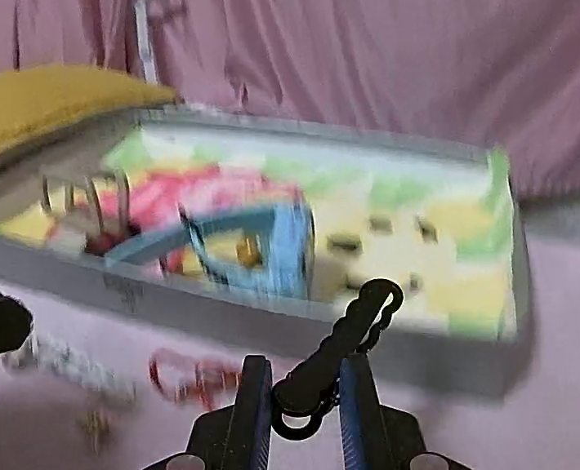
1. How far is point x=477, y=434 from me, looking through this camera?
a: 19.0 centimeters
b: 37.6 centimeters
a
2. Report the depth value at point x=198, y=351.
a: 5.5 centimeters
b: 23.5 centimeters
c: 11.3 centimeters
b
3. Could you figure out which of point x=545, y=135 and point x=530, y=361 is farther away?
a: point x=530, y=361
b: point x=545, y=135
b
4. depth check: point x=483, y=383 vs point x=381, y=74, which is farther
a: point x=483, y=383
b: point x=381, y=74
b
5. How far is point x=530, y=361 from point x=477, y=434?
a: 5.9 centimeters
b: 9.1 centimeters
a
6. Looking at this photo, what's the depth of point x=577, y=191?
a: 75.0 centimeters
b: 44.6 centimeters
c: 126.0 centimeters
c
